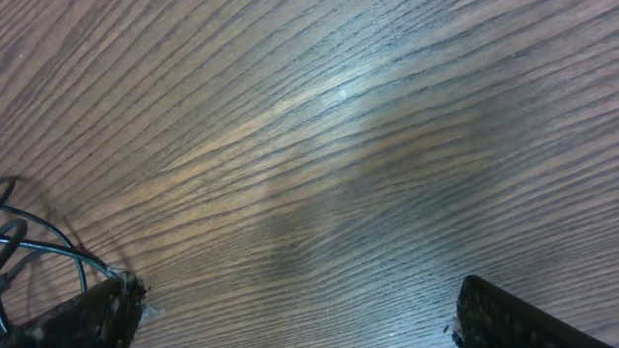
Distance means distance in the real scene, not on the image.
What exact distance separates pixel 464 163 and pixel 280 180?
3.69 inches

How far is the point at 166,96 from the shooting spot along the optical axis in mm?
185

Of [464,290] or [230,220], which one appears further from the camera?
[230,220]

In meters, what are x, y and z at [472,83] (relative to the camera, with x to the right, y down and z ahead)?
(0.074, -0.042, 0.146)

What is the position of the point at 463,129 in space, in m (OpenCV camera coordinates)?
(0.072, -0.021, 0.150)

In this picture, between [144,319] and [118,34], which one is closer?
[118,34]

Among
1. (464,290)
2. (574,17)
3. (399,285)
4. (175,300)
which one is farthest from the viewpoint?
(175,300)

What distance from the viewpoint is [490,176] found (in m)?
0.151

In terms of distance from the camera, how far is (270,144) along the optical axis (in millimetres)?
175

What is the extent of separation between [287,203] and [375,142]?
59 mm

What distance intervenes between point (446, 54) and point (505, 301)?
11.1cm

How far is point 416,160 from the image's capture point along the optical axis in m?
0.158

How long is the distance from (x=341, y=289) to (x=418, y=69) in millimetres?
123

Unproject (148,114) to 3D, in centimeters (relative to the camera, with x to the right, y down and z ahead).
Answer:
(-9.7, -3.6, 19.1)

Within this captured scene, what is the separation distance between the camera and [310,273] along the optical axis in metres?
0.184

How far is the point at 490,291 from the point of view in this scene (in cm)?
8.2

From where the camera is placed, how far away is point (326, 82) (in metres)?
0.161

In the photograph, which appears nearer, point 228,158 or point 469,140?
point 469,140

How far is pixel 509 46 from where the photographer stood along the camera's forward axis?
0.139 meters

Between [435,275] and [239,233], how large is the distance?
4.38 inches

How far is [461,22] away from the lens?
5.60 inches

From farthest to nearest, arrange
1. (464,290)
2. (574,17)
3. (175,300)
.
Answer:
(175,300) > (574,17) > (464,290)

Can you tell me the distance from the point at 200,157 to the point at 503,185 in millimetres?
161
